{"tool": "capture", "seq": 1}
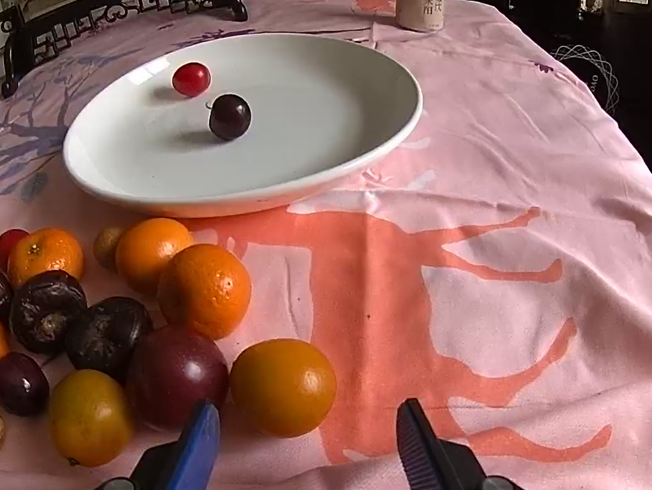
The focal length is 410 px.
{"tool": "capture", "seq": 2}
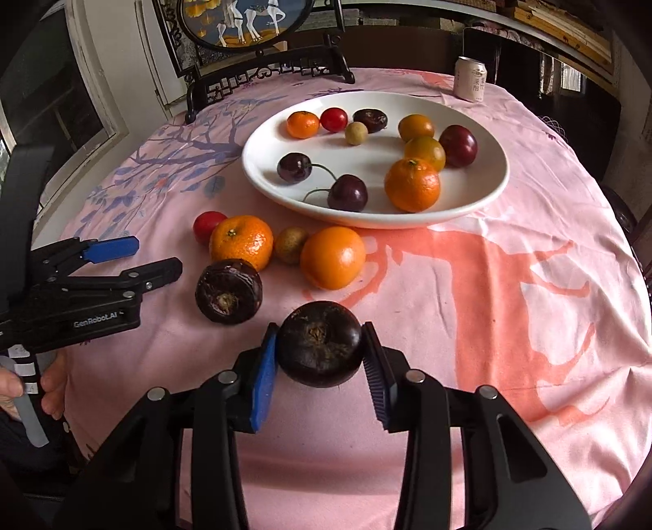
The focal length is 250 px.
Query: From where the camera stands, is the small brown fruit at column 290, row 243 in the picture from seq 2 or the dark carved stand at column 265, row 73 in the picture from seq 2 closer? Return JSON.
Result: {"value": "small brown fruit"}
